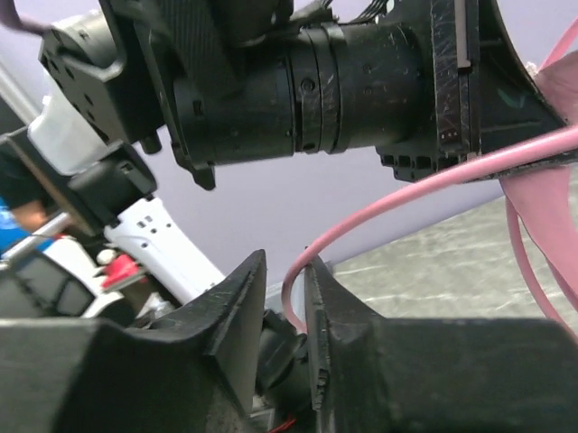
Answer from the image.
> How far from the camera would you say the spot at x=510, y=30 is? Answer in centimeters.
52.4 centimeters.
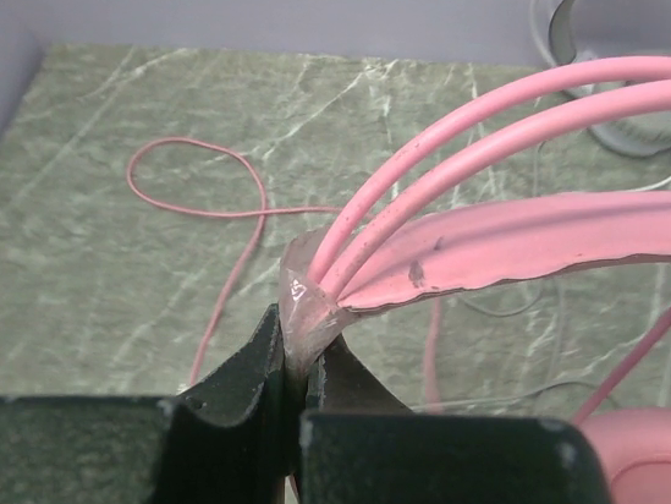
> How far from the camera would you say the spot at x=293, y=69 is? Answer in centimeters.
57.5 centimeters.
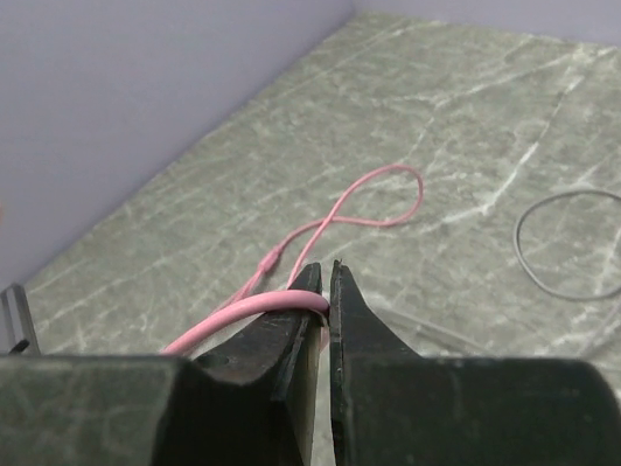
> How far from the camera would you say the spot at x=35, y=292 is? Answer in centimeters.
66.4 centimeters.
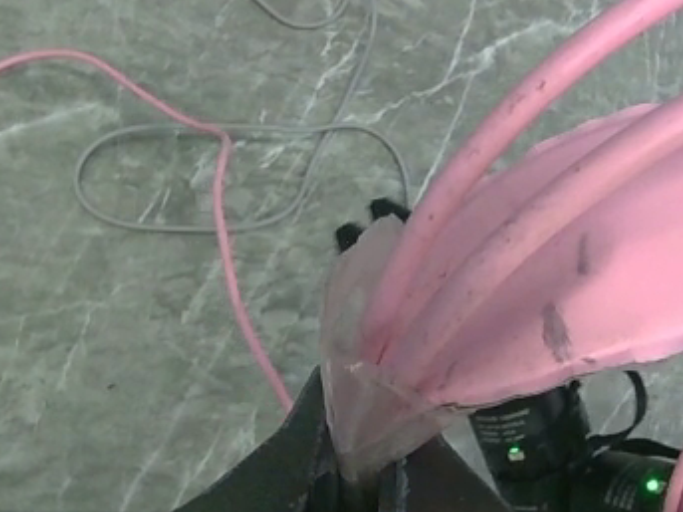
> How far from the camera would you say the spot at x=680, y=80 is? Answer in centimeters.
73.9 centimeters.
